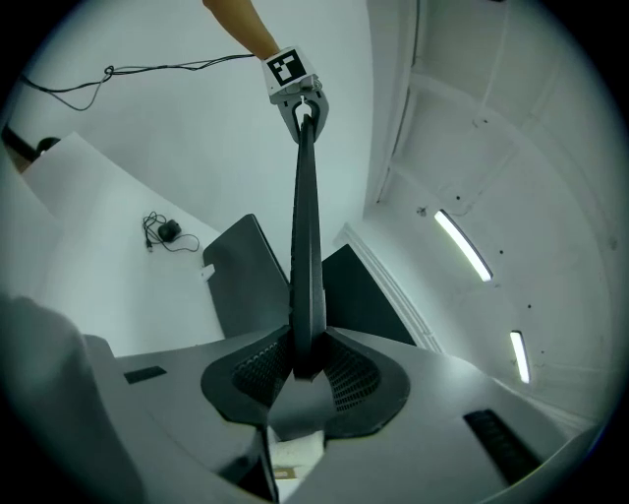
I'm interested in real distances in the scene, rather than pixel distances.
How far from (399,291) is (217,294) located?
3.103 metres

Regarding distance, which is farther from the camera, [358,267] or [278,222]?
[278,222]

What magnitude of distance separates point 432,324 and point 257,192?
375.4cm

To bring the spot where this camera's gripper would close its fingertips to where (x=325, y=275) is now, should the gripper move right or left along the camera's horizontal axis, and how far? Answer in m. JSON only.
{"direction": "right", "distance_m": 0.048}

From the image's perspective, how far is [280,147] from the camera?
1.154 m

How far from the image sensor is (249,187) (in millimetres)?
1303

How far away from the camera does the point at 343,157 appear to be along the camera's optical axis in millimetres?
1704

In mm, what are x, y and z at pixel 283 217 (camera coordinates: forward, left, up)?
(1936, 399, 464)

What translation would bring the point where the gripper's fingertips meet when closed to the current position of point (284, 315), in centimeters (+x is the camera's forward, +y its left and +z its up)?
(23.2, 6.3, -10.0)

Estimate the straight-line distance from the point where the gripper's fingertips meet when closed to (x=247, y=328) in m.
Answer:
0.335

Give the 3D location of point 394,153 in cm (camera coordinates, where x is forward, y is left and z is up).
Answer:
(220.3, -146.5, 178.2)

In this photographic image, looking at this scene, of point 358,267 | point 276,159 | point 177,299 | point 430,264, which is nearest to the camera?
point 177,299

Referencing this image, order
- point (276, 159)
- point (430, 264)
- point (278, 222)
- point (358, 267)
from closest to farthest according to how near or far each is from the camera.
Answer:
1. point (358, 267)
2. point (276, 159)
3. point (278, 222)
4. point (430, 264)

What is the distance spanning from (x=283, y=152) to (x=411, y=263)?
3117 mm

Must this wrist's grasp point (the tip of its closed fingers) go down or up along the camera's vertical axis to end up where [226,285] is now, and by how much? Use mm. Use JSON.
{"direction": "down", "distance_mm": 50}

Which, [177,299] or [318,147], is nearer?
[177,299]

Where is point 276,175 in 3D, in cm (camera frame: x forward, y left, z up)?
(138.2, 37.0, 76.7)

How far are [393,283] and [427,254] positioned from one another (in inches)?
41.99

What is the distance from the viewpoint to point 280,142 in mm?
1117

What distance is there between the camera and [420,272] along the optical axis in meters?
2.751

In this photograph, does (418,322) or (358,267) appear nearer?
(358,267)

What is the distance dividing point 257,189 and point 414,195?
2.849 m

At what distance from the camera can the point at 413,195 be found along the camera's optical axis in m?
2.544

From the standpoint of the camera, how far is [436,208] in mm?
2191

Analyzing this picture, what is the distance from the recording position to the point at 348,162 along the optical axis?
1.821m

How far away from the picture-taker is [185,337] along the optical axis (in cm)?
25.6

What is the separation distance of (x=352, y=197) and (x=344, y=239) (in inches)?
46.32
